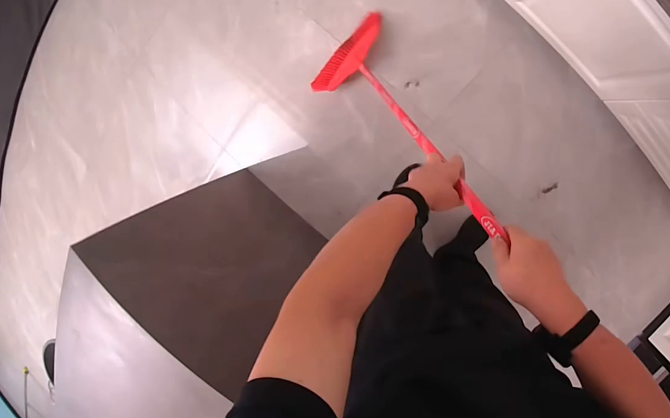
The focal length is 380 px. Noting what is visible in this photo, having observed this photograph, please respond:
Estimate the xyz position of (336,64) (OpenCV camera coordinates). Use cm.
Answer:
(-1.2, -49.3, 123.5)

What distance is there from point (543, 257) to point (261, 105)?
3.980 feet

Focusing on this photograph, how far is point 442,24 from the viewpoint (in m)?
1.171

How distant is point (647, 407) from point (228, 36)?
1600mm

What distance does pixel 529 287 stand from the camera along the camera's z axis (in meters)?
0.384

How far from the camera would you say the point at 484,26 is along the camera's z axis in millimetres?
1125

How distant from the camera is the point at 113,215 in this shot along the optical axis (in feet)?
5.349

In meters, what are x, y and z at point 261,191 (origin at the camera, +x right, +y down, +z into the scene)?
(-0.268, -0.061, 1.350)

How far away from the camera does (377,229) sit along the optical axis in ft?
1.399

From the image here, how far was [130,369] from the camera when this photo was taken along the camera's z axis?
621 mm

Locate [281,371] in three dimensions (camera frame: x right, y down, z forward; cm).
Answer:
(-4.7, 12.5, 27.4)

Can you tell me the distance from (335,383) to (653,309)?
71.94 inches

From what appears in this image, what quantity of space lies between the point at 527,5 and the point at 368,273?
102.7 centimetres

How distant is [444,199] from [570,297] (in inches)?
9.38

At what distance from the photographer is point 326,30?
1254 mm

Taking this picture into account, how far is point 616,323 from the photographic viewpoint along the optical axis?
130.6cm

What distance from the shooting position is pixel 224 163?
1.479 metres
